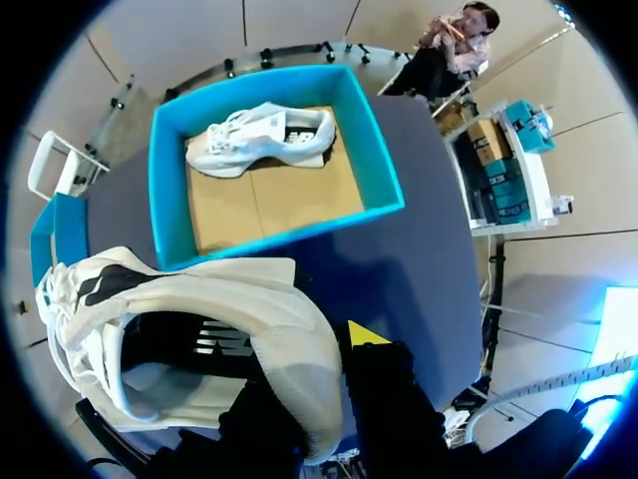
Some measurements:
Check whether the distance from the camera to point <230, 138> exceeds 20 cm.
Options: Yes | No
Yes
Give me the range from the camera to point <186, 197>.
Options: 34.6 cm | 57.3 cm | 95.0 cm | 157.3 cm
34.6 cm
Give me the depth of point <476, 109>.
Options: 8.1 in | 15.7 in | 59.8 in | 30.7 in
59.8 in
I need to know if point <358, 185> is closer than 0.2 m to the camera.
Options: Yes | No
No
